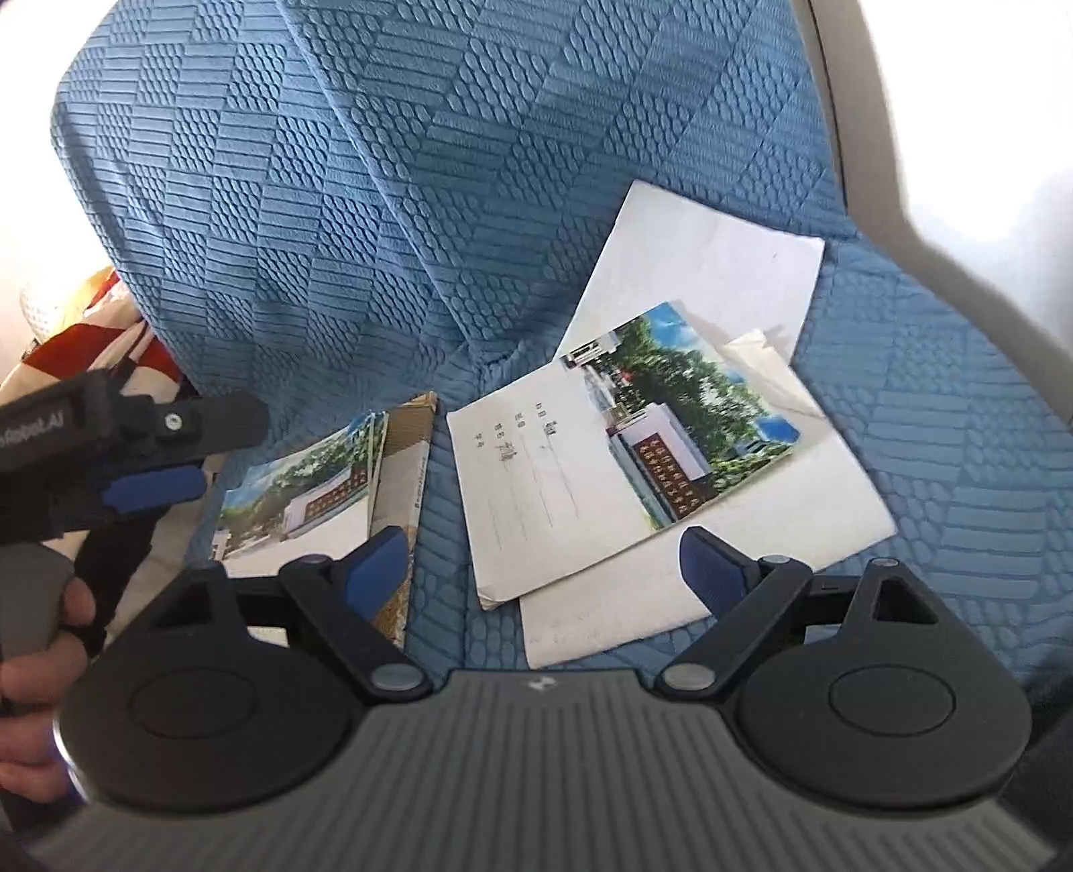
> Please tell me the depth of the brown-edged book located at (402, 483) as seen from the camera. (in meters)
Approximately 0.344 m
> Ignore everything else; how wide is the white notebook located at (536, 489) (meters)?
Approximately 0.195 m
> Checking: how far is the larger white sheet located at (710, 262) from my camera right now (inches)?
Approximately 14.2 in
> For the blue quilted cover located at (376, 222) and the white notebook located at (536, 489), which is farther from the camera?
The blue quilted cover
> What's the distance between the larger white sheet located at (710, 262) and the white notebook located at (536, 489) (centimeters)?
Approximately 22.0 cm
